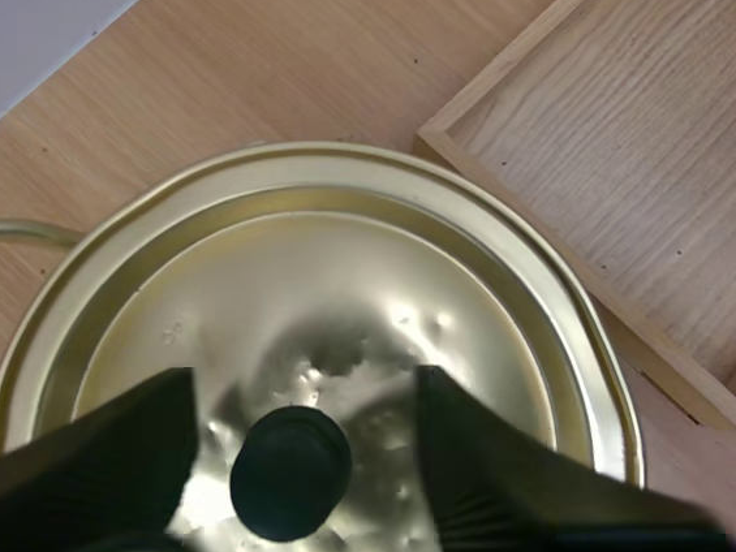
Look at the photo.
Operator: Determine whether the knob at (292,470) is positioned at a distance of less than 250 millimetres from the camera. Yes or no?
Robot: yes
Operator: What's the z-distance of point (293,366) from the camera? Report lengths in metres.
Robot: It's 0.134 metres away.
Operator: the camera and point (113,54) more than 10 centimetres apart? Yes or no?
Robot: yes
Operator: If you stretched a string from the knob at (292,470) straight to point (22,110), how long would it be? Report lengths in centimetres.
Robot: 21.8 centimetres
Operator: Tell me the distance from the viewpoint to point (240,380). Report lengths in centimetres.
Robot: 13.4 centimetres.
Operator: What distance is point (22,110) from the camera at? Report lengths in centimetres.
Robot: About 22.4 centimetres.
